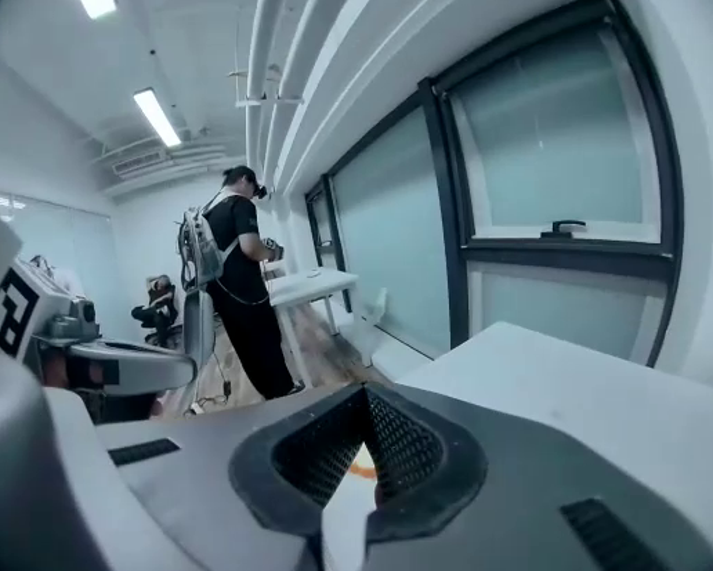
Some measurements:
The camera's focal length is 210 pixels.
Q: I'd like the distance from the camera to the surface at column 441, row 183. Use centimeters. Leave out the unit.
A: 89.9
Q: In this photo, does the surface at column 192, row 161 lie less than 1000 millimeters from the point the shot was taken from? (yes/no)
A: No
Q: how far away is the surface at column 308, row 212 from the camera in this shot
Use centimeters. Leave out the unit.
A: 311.4
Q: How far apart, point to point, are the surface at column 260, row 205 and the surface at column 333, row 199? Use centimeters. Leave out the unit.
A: 201.6
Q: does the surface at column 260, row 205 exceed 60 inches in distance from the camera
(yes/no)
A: Yes
